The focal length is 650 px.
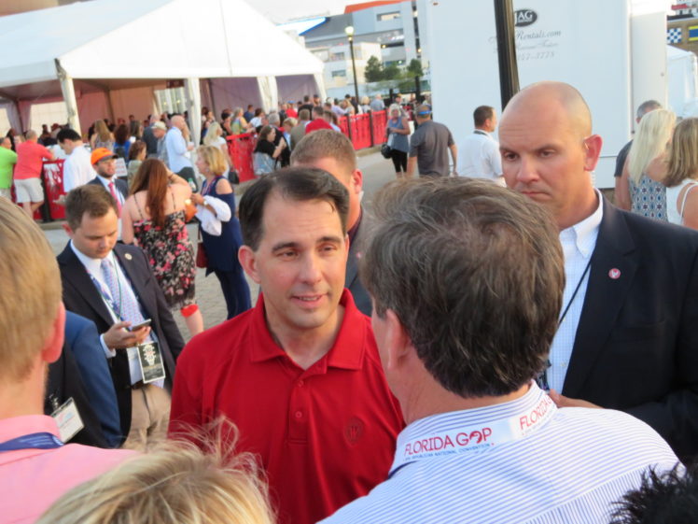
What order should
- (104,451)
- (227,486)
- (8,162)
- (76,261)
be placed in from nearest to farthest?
(227,486) < (104,451) < (76,261) < (8,162)

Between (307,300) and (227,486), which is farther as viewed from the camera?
(307,300)

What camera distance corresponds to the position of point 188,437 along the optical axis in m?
2.10

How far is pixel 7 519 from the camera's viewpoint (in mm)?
1137

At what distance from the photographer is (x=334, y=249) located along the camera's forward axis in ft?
7.68

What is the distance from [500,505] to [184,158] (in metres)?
13.4

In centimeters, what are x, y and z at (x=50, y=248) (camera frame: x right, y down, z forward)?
(-67, -3, 146)

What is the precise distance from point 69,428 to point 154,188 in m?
3.80

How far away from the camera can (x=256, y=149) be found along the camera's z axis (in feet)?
54.0

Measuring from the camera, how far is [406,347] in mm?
1308

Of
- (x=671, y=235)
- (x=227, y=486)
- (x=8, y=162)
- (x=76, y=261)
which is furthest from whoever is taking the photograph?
(x=8, y=162)

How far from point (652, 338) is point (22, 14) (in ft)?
78.4

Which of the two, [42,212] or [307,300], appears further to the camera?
[42,212]

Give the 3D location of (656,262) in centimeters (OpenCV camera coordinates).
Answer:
(100, 0, 211)

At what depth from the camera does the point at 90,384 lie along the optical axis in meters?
2.97

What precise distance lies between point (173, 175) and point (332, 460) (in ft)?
16.7

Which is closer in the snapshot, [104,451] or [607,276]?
[104,451]

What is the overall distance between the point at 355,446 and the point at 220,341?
0.59 meters

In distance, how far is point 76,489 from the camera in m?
1.02

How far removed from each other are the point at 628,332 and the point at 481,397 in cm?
105

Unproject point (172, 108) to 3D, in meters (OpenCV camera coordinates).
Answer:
(-8.45, -7.31, 31.08)

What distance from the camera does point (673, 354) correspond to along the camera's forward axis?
2.08 metres

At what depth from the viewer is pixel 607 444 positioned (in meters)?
1.19
